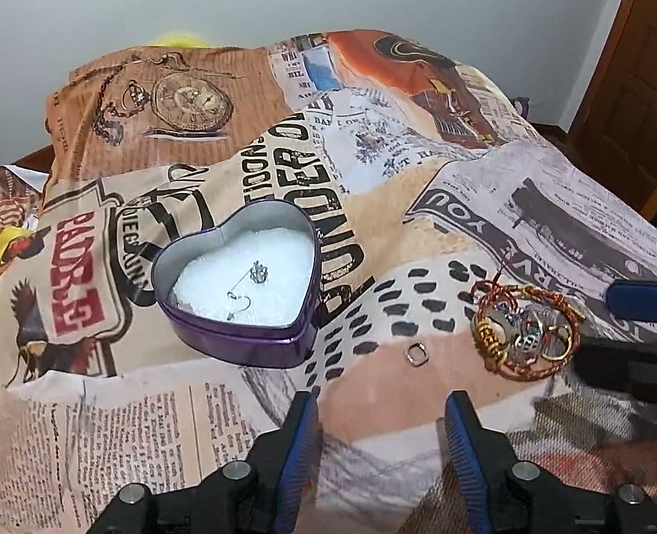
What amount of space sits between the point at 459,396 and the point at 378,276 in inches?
3.85

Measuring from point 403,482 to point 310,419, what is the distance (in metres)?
0.04

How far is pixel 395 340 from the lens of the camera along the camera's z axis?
0.16 m

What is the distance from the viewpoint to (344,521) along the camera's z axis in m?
0.10

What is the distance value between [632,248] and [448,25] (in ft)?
4.90

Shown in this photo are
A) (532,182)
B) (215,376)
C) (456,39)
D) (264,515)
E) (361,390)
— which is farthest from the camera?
(456,39)

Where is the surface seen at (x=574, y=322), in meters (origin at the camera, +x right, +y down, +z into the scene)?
(0.127, 0.026, 0.157)

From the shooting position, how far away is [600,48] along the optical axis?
1.34 metres

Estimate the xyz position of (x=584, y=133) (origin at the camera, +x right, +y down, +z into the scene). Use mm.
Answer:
(1445, -841, 1651)

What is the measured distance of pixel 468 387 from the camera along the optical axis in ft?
0.45

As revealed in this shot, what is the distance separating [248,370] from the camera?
0.19m

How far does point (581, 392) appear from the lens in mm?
127

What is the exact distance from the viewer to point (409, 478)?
0.11 m

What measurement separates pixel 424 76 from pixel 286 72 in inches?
10.02

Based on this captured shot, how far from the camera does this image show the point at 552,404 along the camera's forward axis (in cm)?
12.6

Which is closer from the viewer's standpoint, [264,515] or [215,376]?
[264,515]

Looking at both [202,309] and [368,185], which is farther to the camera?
[368,185]

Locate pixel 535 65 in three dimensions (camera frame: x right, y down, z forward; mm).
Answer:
(1032, -1120, 1500)

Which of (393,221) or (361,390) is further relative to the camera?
(393,221)

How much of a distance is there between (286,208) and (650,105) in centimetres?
201.3

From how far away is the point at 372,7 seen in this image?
116.4 cm

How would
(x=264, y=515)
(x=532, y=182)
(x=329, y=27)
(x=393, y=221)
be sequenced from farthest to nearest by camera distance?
(x=329, y=27) → (x=532, y=182) → (x=393, y=221) → (x=264, y=515)

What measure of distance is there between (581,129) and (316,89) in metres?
1.90
